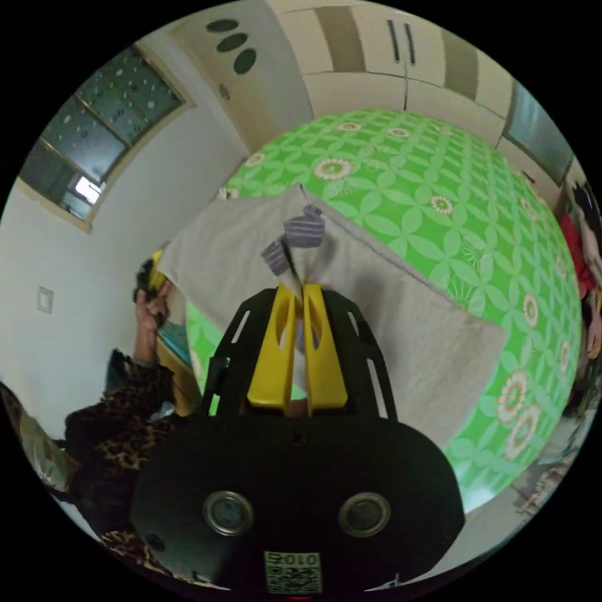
(1) So how far away from us is the surface at [252, 261] in this picture in mm?
Solution: 271
(2) What's nearer the camera in this picture, the surface at [353, 157] or the surface at [380, 236]?
Solution: surface at [380, 236]
(3) In the actual world, the surface at [408, 237] is how far from the surface at [453, 263] in mm?
Solution: 86
(4) If I'm looking through this camera, how far away is the surface at [453, 263] in mm?
Solution: 215
(5) Estimate the distance between the camera and the surface at [408, 237]. Measure in mm.
Solution: 244
